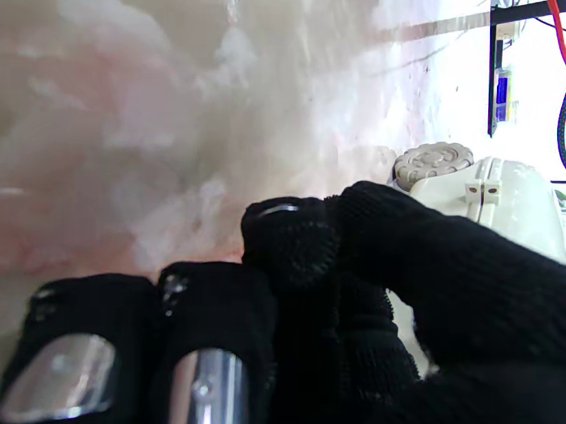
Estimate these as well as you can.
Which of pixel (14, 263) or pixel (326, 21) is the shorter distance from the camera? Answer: pixel (14, 263)
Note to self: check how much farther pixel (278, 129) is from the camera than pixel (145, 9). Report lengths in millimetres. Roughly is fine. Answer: 61
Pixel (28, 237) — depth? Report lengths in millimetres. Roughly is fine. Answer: 81
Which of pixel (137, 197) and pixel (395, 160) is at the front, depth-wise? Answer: pixel (137, 197)
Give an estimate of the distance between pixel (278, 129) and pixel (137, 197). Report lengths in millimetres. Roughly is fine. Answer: 78
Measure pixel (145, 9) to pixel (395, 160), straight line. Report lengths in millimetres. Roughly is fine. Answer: 251
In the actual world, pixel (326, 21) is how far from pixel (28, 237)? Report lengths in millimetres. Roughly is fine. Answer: 176
